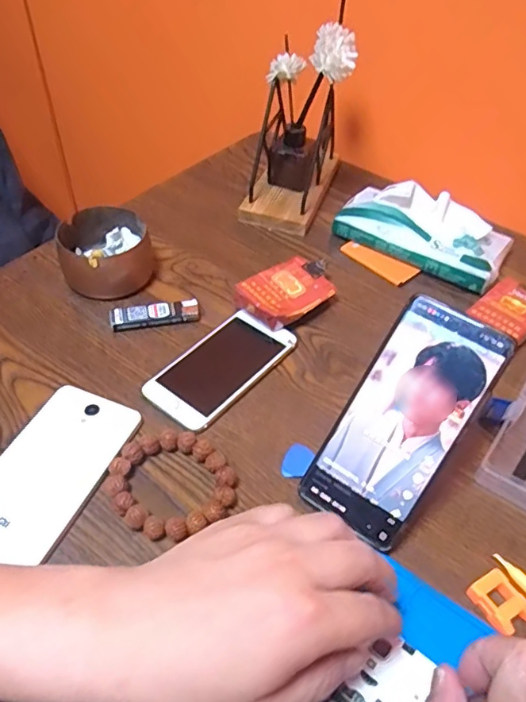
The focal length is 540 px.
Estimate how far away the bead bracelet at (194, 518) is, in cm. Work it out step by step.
Endpoints: (104, 484), (238, 484)
True span ≈ 9.6 cm
Span in pixels = 238 − 104 = 134 px
Depth = focal length × true span ÷ span in pixels = 540 × 9.6 ÷ 134 = 38.7 cm
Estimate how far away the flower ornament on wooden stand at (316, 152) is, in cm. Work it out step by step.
Endpoints: (325, 23), (277, 231)
True span ≈ 22.9 cm
Span in pixels = √((325 − 277)² + (231 − 23)²) = 213 px
Depth = focal length × true span ÷ span in pixels = 540 × 22.9 ÷ 213 = 58.1 cm
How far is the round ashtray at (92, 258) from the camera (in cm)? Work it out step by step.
Endpoints: (57, 251), (154, 252)
True span ≈ 9.5 cm
Span in pixels = √((154 − 57)² + (252 − 251)²) = 97 px
Depth = focal length × true span ÷ span in pixels = 540 × 9.5 ÷ 97 = 52.9 cm
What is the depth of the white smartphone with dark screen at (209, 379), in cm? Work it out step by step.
Endpoints: (180, 426), (286, 329)
True span ≈ 12.3 cm
Span in pixels = √((286 − 180)² + (426 − 329)²) = 144 px
Depth = focal length × true span ÷ span in pixels = 540 × 12.3 ÷ 144 = 46.1 cm
